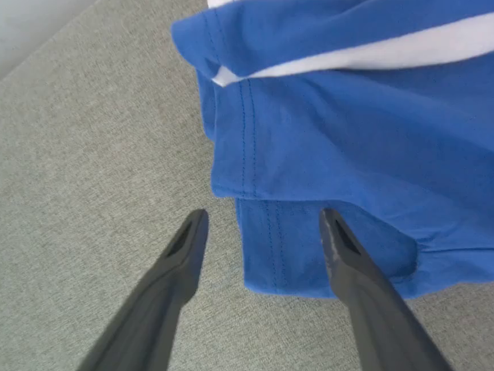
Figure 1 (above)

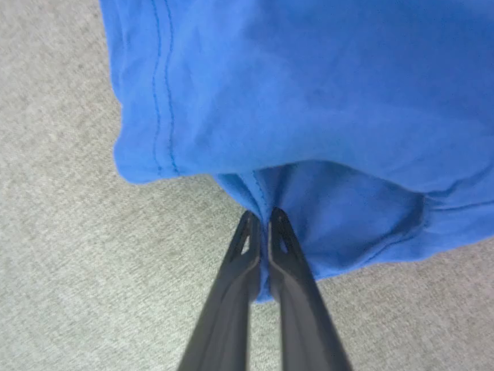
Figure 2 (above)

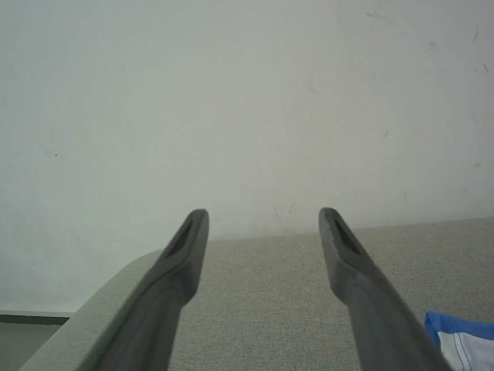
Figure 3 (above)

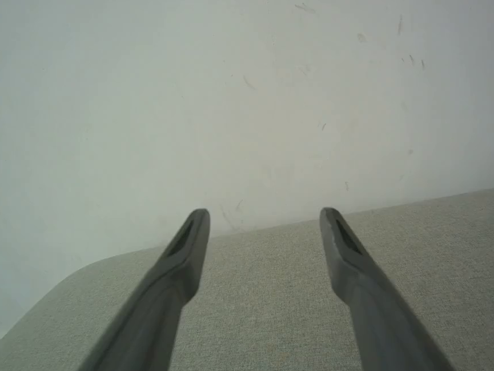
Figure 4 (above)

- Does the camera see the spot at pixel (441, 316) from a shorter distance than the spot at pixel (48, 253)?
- yes
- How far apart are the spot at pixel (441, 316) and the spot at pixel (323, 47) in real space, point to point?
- Straight line: 401 millimetres.
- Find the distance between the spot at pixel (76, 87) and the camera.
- 528 millimetres from the camera.
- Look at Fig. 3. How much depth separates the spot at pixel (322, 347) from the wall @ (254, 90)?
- by 259 millimetres
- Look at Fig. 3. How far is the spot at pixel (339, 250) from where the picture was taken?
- Close to 79 millimetres.
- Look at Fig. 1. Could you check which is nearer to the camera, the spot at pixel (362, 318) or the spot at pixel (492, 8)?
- That would be the spot at pixel (362, 318).
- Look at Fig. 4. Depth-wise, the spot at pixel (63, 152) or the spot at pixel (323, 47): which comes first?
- That's the spot at pixel (323, 47).
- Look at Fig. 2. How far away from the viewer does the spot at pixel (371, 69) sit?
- 96 millimetres.
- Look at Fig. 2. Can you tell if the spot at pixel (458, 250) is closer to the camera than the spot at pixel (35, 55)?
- yes
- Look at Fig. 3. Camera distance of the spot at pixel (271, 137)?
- 538 millimetres, roughly.
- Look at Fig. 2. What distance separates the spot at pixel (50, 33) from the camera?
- Somewhere near 129 millimetres.
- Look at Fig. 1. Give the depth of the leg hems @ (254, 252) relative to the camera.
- Close to 150 millimetres.
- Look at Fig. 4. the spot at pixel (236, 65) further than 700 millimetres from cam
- no
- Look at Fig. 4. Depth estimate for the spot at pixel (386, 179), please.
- It's roughly 515 millimetres from the lens.
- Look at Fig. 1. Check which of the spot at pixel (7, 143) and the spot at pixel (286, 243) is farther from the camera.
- Farther: the spot at pixel (7, 143)
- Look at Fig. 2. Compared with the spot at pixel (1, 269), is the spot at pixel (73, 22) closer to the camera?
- yes
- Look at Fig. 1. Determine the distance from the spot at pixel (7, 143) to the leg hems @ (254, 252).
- 190 millimetres
